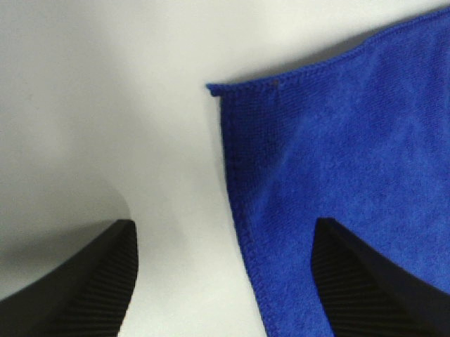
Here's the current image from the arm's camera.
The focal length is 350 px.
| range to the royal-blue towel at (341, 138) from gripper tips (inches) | 3.0 |
